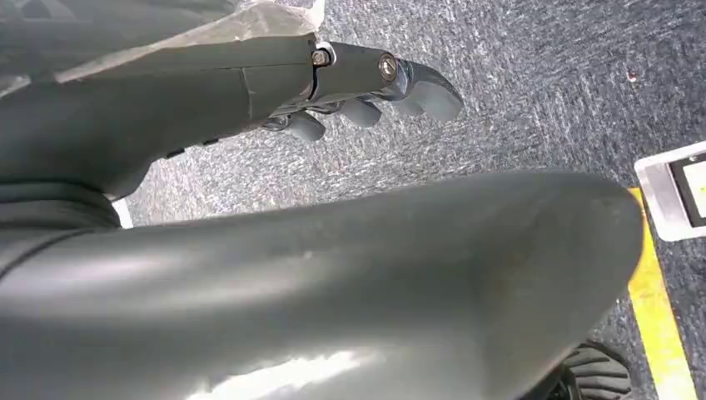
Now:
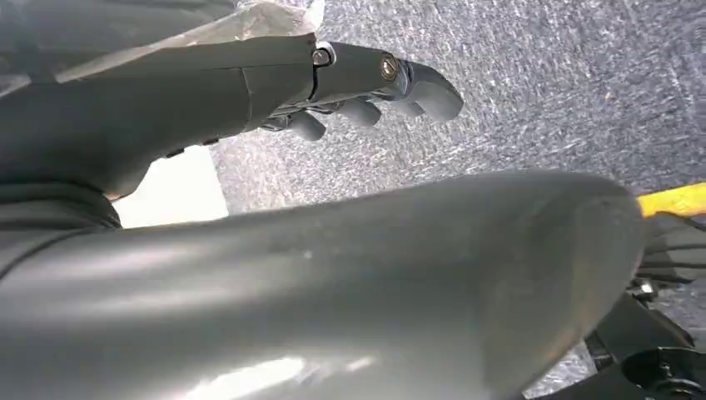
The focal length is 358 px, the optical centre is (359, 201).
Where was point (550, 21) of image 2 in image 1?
[449, 60]
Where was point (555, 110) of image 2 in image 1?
[451, 136]
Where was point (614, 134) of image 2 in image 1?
[495, 160]
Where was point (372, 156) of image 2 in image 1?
[290, 163]
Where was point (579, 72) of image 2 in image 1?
[470, 105]
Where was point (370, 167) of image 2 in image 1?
[288, 174]
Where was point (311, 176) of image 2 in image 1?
[227, 179]
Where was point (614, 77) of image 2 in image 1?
[495, 113]
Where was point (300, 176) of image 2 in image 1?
[215, 178]
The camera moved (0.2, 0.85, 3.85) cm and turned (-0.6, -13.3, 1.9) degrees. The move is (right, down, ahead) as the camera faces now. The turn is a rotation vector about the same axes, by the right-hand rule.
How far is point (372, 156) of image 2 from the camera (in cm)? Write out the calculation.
Match in image 1: (290, 163)
Lens distortion: small
Without the rotation = (290, 163) rotated by (0.6, 13.3, -1.9) degrees = (373, 161)
Parallax in y = 161 - 156 = 5 px, too small to triangulate
Depth ≈ 85.1 cm
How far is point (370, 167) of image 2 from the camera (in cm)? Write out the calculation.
Match in image 1: (288, 174)
Lens distortion: small
Without the rotation = (288, 174) rotated by (0.6, 13.3, -1.9) degrees = (371, 172)
Parallax in y = 172 - 167 = 5 px, too small to triangulate
Depth ≈ 86.6 cm
